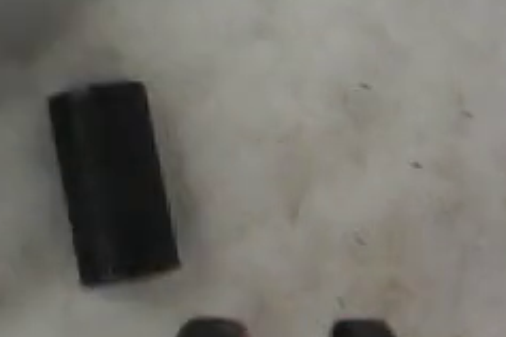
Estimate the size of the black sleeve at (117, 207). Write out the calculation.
Real size ≈ 3.8 cm
Edges: (93, 83), (132, 280)
Apparent size = sqrt((132 - 93)^2 + (280 - 83)^2) = 201 px
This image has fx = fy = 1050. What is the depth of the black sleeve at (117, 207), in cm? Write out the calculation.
Depth = focal length * real size / apparent size = 1050 * 3.8 / 201 = 19.9 cm
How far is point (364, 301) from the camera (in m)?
0.222
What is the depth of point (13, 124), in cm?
21.1
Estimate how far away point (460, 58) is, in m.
0.239
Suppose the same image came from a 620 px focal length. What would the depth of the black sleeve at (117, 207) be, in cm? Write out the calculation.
Depth = focal length * real size / apparent size = 620 * 3.8 / 201 = 11.7 cm
